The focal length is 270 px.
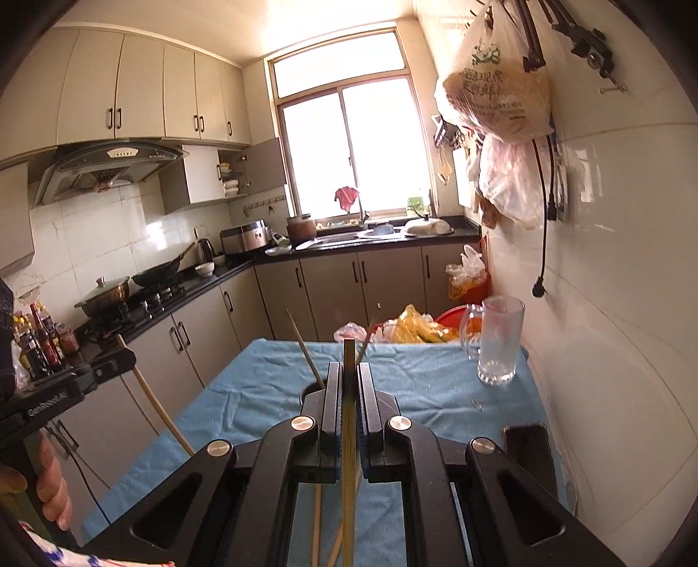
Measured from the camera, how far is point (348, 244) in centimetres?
157.1

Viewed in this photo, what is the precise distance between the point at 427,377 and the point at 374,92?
2.116 meters

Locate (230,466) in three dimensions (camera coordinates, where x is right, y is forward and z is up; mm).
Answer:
(-32, 61, -47)

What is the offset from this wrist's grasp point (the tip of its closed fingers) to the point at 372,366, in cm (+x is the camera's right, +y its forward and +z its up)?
(6.1, 44.4, -10.5)

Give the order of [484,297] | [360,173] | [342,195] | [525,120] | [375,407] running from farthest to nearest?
[360,173] → [342,195] → [484,297] → [525,120] → [375,407]

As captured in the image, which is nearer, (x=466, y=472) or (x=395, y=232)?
(x=466, y=472)

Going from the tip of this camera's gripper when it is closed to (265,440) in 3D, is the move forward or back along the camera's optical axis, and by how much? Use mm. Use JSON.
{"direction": "back", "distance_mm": 59}

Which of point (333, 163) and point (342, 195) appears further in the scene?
point (333, 163)

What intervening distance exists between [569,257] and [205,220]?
7.604 feet

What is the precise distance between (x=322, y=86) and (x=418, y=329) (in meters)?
2.066

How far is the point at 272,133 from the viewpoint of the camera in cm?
185.6

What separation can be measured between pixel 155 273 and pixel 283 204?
1.223 metres

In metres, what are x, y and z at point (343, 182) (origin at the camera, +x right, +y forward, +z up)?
(-0.011, 2.008, 0.950)

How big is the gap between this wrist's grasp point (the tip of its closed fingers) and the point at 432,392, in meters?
0.392

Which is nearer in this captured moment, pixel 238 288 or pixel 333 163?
pixel 238 288

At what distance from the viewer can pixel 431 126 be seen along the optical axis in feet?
5.105

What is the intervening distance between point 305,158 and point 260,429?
2125 mm

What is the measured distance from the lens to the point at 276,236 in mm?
2121

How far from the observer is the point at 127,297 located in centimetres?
101.8

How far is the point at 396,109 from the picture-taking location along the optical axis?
5.393ft

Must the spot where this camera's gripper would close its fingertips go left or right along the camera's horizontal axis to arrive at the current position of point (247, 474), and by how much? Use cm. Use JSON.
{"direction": "left", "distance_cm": 3.0}

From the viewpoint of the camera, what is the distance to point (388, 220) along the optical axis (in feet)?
6.144

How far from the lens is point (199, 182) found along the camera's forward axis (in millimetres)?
1507

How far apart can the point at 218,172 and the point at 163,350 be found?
1.374 meters

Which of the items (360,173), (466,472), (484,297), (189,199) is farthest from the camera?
(360,173)

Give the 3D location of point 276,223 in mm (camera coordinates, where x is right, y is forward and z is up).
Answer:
(-575, 2167, 658)

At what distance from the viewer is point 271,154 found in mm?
1934
